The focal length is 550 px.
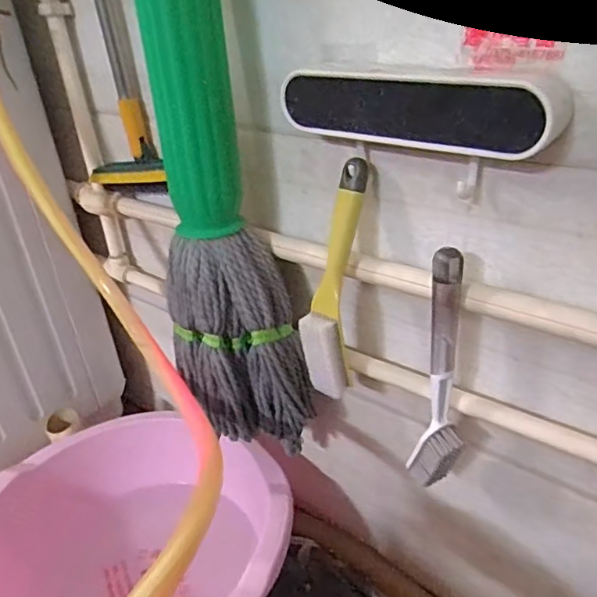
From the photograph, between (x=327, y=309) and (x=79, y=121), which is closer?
(x=327, y=309)

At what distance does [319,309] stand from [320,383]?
8.4 cm

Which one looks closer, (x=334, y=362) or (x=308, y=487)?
(x=334, y=362)

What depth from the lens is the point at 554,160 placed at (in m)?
0.391

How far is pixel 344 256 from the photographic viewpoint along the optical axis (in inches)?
19.93

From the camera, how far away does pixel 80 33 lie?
700mm

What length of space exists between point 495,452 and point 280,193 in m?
0.346

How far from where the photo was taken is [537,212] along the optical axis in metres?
0.413

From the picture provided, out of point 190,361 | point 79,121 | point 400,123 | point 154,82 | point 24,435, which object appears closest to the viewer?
point 400,123

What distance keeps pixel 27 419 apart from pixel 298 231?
53.4 centimetres

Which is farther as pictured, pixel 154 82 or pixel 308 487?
pixel 308 487

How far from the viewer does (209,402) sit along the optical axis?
621 millimetres

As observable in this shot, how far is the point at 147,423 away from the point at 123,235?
0.959ft

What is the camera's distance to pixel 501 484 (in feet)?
1.848

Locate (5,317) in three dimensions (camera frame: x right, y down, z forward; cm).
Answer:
(-41.0, 2.7, 77.3)

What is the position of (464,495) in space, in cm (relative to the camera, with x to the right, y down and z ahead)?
(18.2, 21.6, 60.6)

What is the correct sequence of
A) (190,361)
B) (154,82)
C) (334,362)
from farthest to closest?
(190,361), (334,362), (154,82)

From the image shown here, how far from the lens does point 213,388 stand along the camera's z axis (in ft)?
2.012

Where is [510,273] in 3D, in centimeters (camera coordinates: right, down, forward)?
(17.1, -2.0, 44.6)

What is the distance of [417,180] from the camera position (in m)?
0.469

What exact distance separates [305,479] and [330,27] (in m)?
0.590

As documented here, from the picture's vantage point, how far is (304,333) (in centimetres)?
52.9

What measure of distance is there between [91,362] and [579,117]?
0.774 meters
